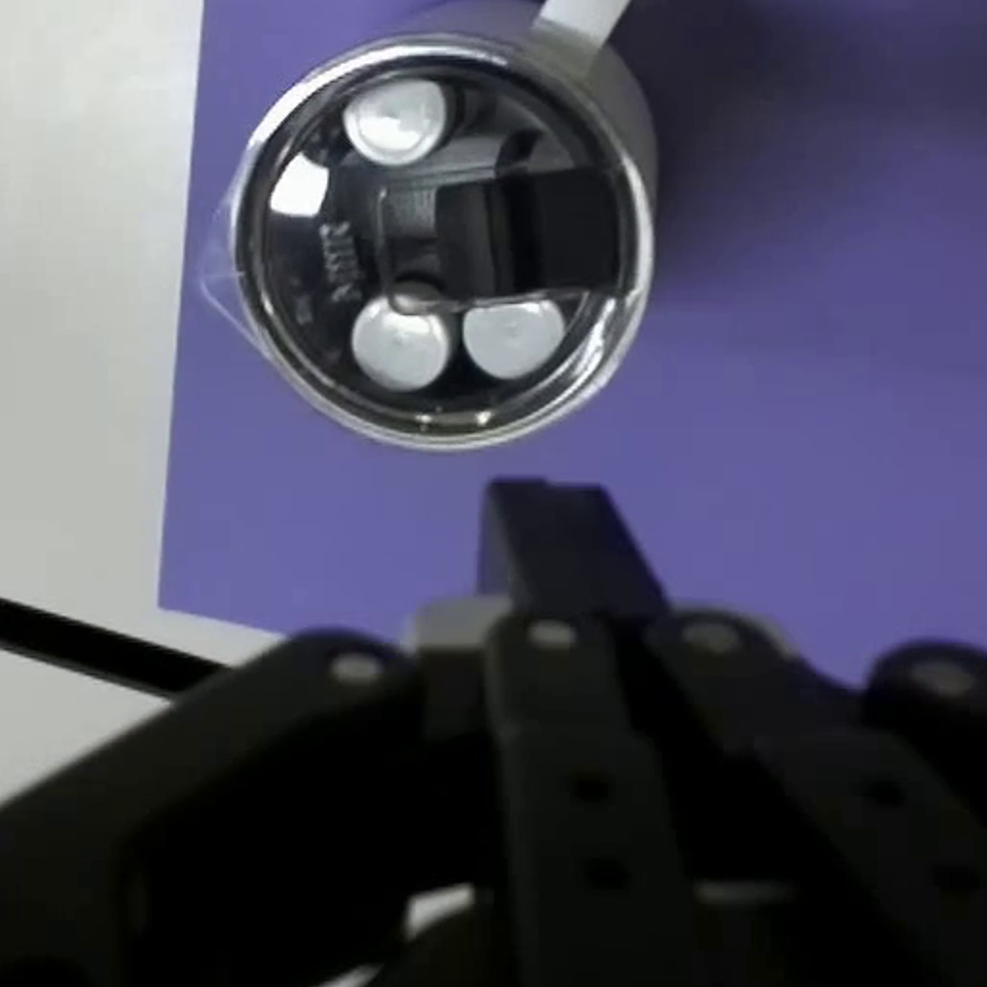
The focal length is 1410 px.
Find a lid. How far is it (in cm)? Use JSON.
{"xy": [437, 249], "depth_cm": 28.5}
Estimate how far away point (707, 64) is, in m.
0.347
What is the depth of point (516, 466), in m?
0.396
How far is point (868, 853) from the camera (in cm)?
9.1
